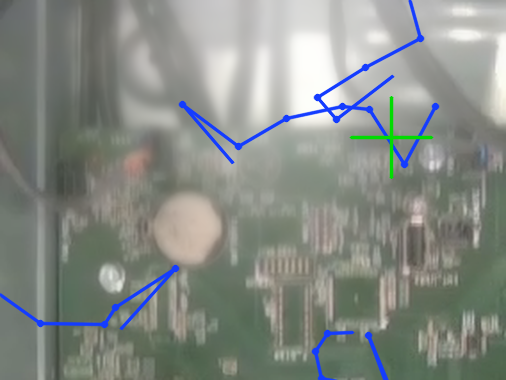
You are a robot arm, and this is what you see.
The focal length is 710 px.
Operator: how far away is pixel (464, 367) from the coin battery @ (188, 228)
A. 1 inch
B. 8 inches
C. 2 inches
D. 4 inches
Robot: D
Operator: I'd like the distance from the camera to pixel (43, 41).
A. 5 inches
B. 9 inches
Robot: B
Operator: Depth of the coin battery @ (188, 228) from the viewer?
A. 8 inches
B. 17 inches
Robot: A
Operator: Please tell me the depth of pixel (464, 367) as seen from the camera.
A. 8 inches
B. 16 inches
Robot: A
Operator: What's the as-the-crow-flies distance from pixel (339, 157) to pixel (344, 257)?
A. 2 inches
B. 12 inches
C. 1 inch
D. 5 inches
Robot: C
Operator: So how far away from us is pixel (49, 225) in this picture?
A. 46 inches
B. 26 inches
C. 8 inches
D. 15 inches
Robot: C
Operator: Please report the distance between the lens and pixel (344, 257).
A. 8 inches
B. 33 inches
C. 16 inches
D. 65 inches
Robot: A
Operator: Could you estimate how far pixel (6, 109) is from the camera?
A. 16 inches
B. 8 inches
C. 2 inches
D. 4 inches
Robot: B
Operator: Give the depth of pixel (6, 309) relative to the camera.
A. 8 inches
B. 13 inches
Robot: A
